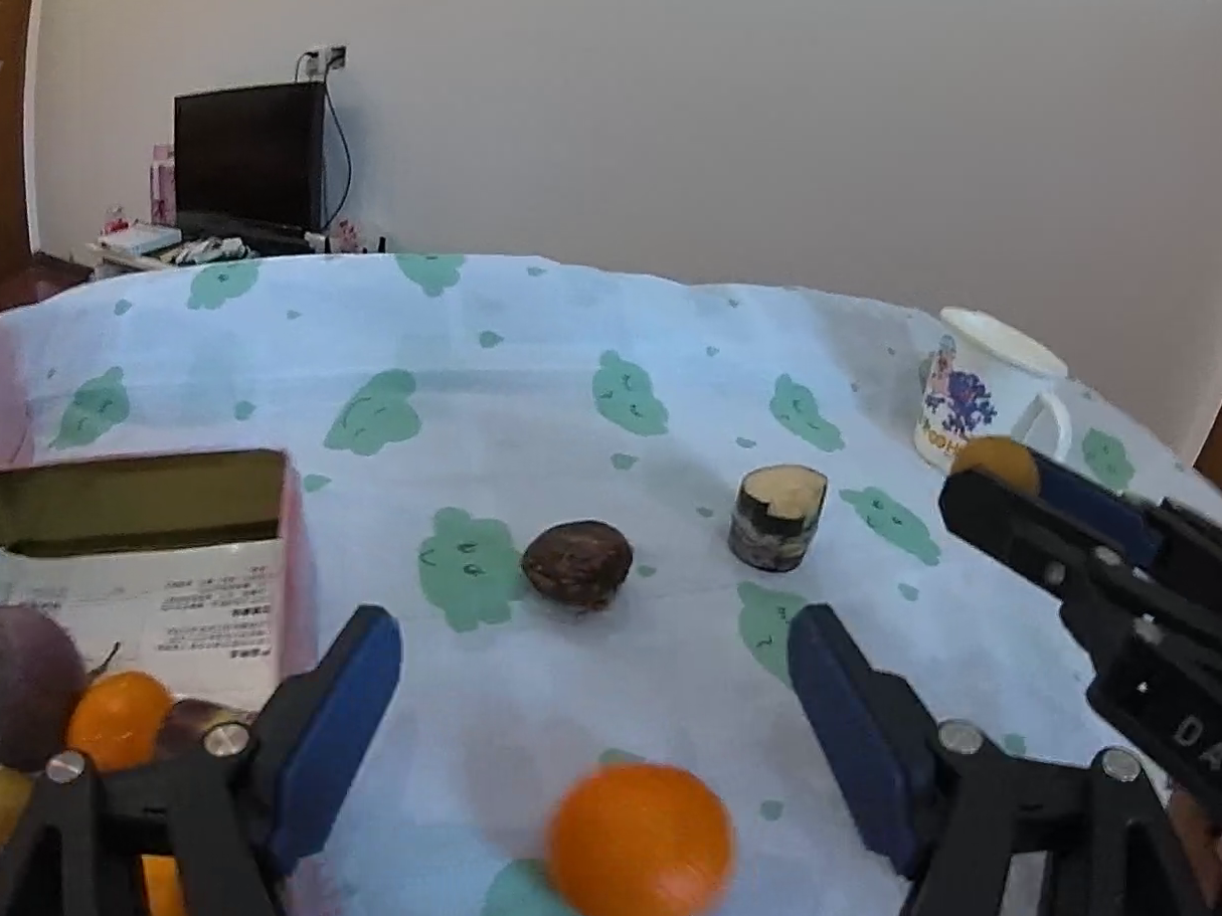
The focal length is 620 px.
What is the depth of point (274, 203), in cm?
152.8
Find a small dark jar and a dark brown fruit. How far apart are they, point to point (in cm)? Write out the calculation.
Small dark jar: pixel (778, 520), depth ≈ 24.3 cm
Dark brown fruit: pixel (577, 565), depth ≈ 21.3 cm
Gap across the image ≈ 8.2 cm
Depth gap = 24.3 - 21.3 = 3.0 cm
Total distance = √(gap across the image² + depth gap²) = √(8.2² + 3.0²) = 8.7 cm
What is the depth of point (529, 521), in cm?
26.4
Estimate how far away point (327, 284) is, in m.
0.34
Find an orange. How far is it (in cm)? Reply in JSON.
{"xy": [638, 849], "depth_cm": 10.5}
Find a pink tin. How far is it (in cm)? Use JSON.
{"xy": [293, 560], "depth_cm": 16.6}
